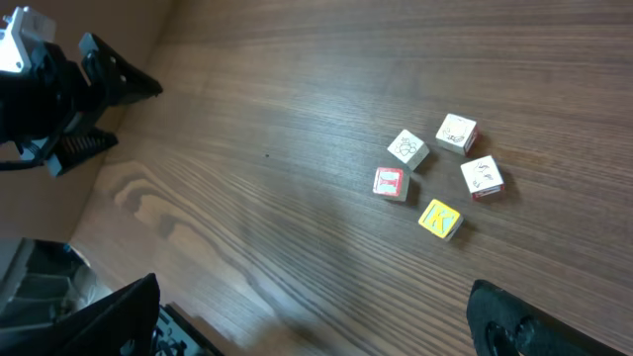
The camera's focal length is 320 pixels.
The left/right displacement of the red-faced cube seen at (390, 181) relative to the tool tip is 3 inches right.
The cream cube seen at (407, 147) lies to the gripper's right.
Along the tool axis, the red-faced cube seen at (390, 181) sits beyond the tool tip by 10 inches.
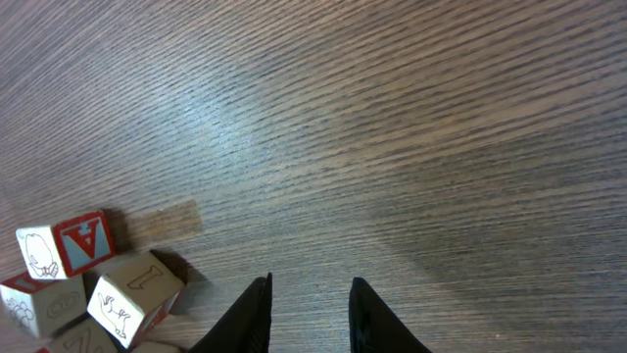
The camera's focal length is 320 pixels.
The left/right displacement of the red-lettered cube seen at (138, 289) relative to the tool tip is 3 inches left.
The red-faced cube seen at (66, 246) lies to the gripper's left.
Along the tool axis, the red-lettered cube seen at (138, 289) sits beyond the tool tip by 2 inches.
